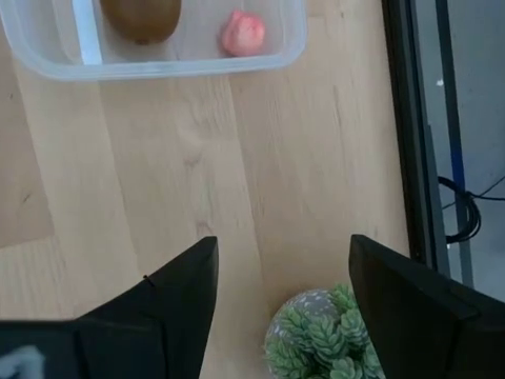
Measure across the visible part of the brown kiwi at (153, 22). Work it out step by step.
Actual size ≈ 4.1 cm
Opposite edges: (108, 22), (178, 22)
Size in the image = 178 − 108 = 70 px
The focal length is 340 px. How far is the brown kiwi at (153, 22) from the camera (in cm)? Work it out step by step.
Distance = focal length × actual size / size in the image = 340 × 4.1 / 70 = 19.9 cm
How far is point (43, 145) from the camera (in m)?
0.219
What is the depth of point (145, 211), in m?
0.244
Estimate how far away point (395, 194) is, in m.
0.324
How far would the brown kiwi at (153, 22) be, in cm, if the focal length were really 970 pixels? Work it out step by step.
Distance = focal length × actual size / size in the image = 970 × 4.1 / 70 = 56.8 cm
